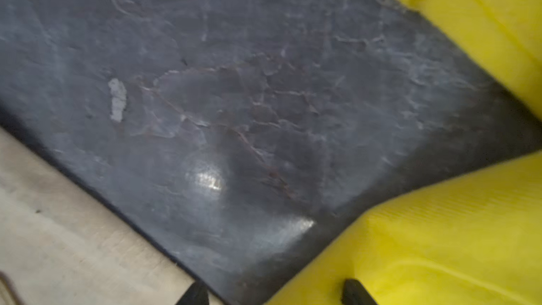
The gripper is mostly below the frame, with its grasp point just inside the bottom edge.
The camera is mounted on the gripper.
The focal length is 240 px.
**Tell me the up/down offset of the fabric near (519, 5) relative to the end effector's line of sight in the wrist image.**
9.5 cm up

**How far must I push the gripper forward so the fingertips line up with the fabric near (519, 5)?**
roughly 2.2 cm

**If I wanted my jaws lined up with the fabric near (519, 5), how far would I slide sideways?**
7.6 cm right

